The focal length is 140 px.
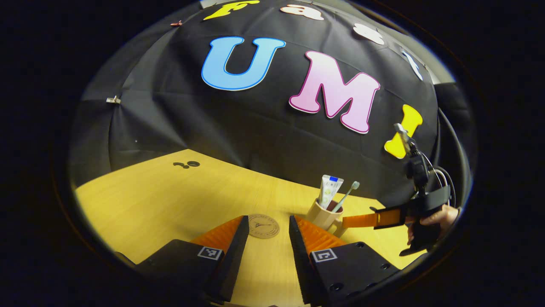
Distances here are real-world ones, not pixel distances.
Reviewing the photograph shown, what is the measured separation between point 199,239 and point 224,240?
2.3 centimetres

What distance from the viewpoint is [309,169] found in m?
0.563

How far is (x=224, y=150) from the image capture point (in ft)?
1.940

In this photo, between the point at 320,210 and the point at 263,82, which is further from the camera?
the point at 263,82

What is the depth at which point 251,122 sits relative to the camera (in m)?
0.505

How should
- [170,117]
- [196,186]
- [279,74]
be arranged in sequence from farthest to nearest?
1. [170,117]
2. [279,74]
3. [196,186]

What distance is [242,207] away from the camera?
34.6cm

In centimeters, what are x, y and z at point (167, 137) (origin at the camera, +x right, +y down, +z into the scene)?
(-50.4, -10.2, 51.5)

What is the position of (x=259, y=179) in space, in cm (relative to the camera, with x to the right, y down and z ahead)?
(-5.3, 10.9, 55.5)

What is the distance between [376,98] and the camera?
40.2cm

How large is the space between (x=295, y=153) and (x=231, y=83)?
15.67 inches

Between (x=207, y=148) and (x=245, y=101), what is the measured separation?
0.303 metres

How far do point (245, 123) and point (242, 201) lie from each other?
328mm

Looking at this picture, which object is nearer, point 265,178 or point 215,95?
point 215,95

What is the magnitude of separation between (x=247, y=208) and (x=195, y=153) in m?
0.427

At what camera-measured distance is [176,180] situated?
0.334 m

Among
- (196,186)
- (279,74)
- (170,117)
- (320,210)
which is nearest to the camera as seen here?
(320,210)

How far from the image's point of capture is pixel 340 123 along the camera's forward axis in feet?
1.514

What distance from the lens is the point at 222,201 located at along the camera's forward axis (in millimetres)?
336

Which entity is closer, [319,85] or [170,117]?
[319,85]

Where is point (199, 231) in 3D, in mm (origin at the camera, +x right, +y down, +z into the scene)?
(-141, 166, 200)

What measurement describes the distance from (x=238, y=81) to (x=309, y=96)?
0.874 ft

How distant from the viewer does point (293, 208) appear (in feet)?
1.371
